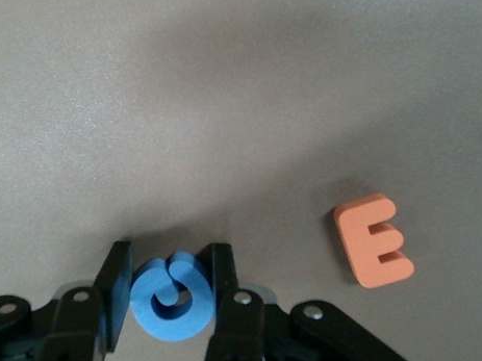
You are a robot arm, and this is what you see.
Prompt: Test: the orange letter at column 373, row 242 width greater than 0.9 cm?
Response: Yes

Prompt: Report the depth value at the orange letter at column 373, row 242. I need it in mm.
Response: 146

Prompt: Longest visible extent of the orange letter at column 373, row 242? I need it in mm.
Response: 33

